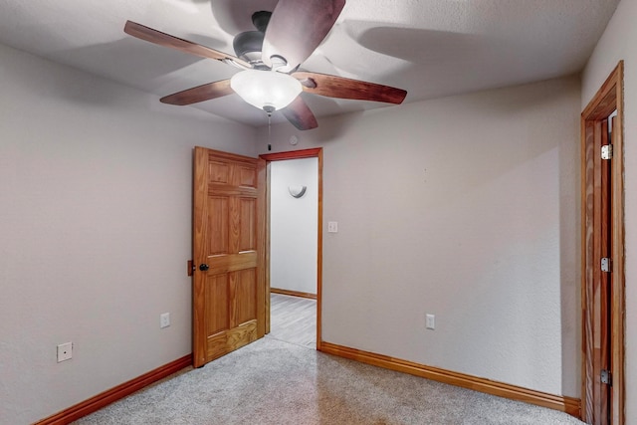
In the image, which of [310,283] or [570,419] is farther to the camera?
[310,283]

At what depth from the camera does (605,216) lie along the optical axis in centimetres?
203

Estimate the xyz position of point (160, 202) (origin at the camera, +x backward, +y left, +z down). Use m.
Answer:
(-2.63, 1.29, -0.08)

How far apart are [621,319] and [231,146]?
3131 mm

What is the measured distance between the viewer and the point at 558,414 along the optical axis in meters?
2.16

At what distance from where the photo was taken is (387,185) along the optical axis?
2.84m

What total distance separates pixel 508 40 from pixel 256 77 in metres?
1.40

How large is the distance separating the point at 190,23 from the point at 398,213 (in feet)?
6.64

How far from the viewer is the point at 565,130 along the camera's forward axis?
2207mm

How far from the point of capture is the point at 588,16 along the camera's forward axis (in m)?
1.53

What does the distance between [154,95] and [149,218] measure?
0.98m

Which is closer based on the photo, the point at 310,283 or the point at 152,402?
the point at 152,402

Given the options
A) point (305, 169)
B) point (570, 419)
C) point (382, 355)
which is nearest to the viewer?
point (570, 419)

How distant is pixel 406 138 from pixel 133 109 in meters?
2.18

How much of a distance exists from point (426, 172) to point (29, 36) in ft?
8.86

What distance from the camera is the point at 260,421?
2078mm

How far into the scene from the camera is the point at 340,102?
2717mm

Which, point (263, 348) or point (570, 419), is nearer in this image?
point (570, 419)

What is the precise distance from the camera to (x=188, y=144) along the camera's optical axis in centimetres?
285

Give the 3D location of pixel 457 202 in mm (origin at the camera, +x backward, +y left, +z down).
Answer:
(-2561, -1106, -79)

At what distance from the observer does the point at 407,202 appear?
9.03ft

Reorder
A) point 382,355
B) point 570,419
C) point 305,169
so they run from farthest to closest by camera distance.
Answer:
point 305,169 → point 382,355 → point 570,419

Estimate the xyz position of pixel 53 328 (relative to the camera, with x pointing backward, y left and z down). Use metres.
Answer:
(-2.01, 1.66, 0.73)
